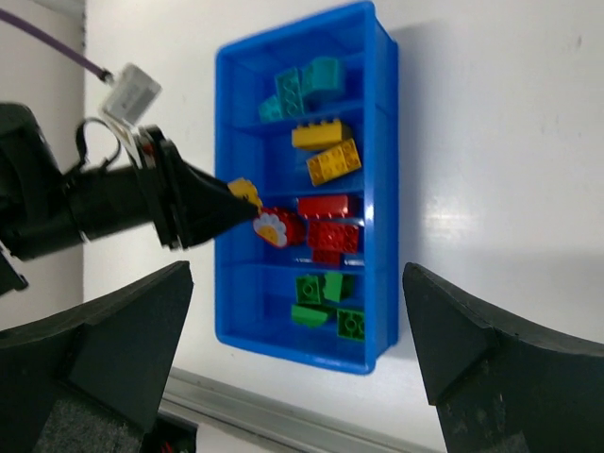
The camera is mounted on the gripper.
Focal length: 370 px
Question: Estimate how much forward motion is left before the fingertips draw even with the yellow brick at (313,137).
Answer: It's 26.2 cm.

